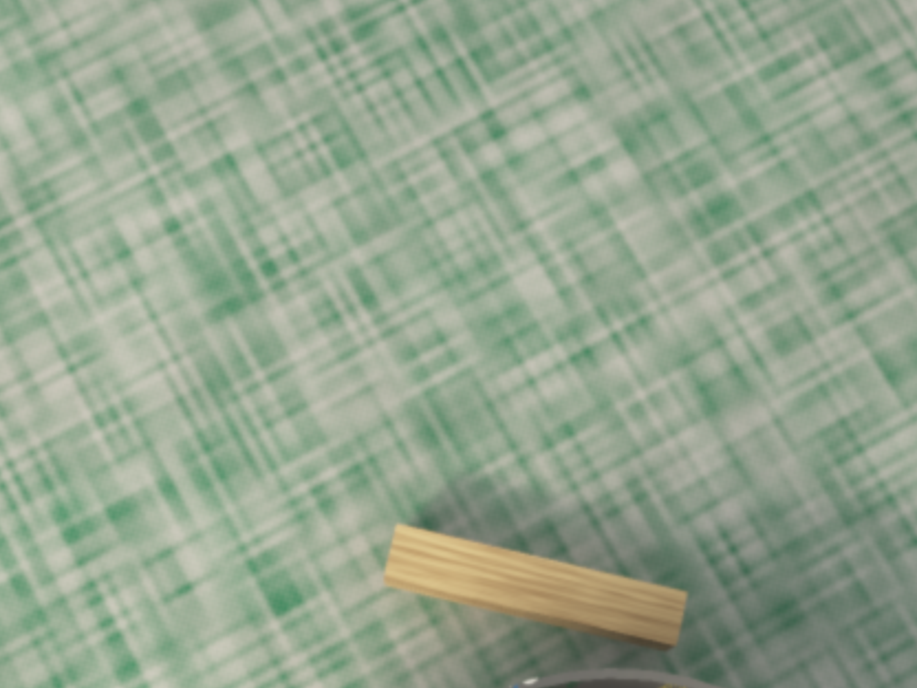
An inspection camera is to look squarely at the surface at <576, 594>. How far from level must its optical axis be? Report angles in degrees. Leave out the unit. 90
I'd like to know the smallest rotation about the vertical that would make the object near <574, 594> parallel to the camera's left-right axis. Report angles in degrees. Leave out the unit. 13
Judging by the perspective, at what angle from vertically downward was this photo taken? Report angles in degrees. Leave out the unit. 14
